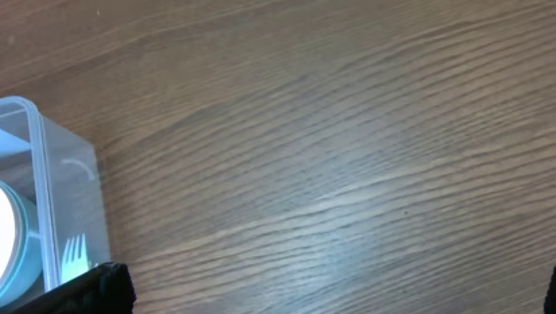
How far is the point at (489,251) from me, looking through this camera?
0.354 metres.
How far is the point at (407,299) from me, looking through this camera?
0.360 metres.
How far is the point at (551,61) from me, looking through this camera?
0.379 metres.
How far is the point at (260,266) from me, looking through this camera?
0.392 metres.
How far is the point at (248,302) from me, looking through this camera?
0.387 metres.
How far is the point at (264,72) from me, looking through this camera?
0.437 metres.
